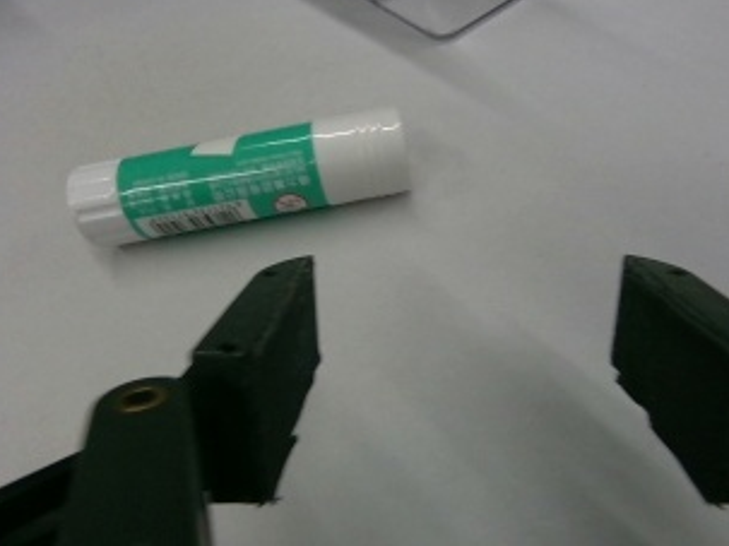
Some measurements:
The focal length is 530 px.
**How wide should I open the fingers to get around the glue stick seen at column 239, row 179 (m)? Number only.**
0.024

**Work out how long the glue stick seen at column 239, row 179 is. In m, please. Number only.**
0.098

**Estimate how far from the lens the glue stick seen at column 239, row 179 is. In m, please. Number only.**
0.149

